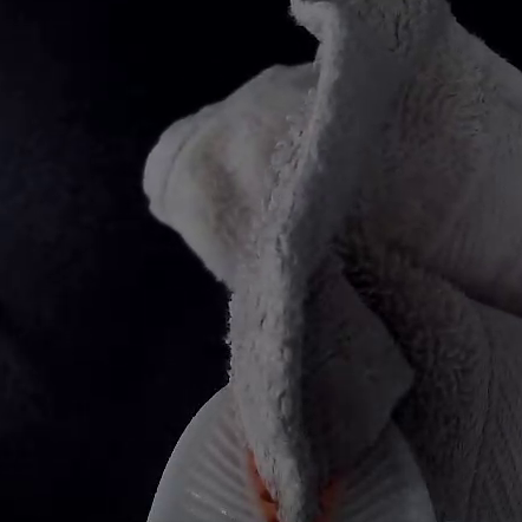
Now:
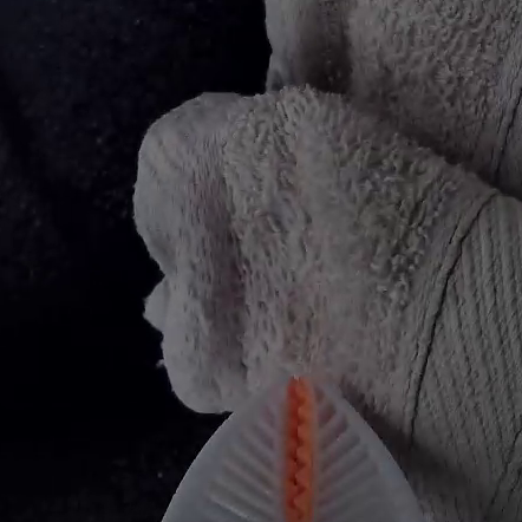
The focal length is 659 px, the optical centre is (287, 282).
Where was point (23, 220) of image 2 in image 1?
[4, 369]
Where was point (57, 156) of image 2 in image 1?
[22, 324]
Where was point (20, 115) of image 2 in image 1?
out of view
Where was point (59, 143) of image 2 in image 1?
[22, 315]
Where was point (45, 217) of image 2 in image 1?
[20, 365]
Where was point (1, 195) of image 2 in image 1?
out of view
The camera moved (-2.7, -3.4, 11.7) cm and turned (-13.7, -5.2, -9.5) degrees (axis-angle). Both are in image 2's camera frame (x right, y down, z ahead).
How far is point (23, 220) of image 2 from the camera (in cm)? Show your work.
In image 1: (4, 369)
Lens distortion: too large to triangulate
Estimated depth ≈ 23.4 cm
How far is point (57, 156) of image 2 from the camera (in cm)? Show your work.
In image 1: (22, 324)
Lens distortion: too large to triangulate
Estimated depth ≈ 22.4 cm
